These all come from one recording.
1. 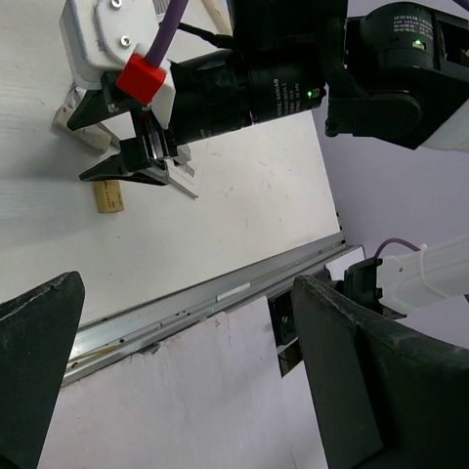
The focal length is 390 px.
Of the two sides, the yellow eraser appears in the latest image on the left.
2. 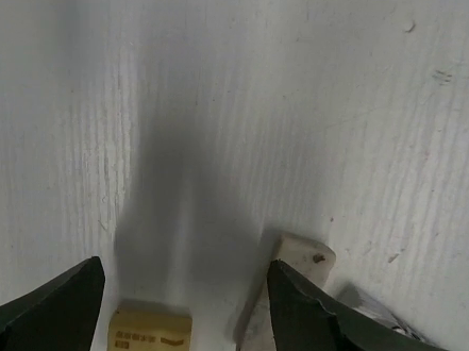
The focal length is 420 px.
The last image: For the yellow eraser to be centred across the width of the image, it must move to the right.
